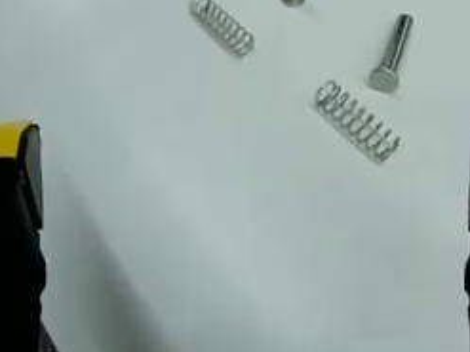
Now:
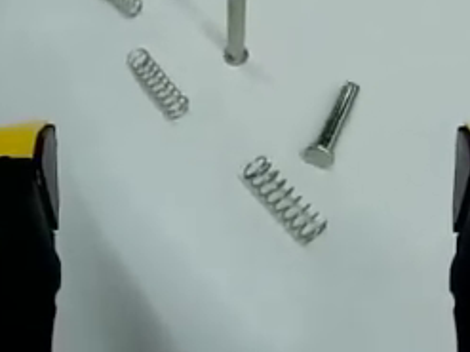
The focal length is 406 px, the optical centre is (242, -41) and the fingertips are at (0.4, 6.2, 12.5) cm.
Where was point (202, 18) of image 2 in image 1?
out of view
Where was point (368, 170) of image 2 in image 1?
[429, 92]
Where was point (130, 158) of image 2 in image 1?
[200, 96]
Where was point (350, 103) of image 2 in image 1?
[405, 32]
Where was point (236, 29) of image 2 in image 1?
out of view
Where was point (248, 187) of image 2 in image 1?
[319, 112]
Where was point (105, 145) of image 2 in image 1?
[173, 86]
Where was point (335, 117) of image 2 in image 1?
[394, 44]
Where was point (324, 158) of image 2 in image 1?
[389, 81]
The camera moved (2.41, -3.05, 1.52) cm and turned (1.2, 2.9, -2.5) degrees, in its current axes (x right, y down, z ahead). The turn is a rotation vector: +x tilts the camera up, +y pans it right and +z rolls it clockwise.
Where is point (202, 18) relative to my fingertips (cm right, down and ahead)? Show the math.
Same point in image 1: out of view, so can't triangulate
Estimated depth ≈ 30.3 cm
Right of the camera = (x - centre x) * depth / focal length = (202 - 242) * 30.3 / 406 = -3.0 cm
Down from the camera = (y - centre y) * depth / focal length = (18 - (-41)) * 30.3 / 406 = 4.4 cm
Offset = (right, down, depth) - fingertips = (-3.0, 4.4, 30.3) - (0.4, 6.2, 12.5) = (-3.4, -1.8, 17.8) cm
Is that point where the fingertips would close? no
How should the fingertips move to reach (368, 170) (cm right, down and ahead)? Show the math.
Same point in image 1: (429, 92)
Lens distortion: too large to triangulate
Estimated depth ≈ 19.2 cm
Right of the camera ≈ 6.8 cm
Down from the camera ≈ 11.5 cm
Offset = (right, down, depth) - fingertips = (6.8, 11.5, 19.2) - (0.4, 6.2, 12.5) = (6.4, 5.3, 6.7) cm
Is that point where the fingertips would close? no
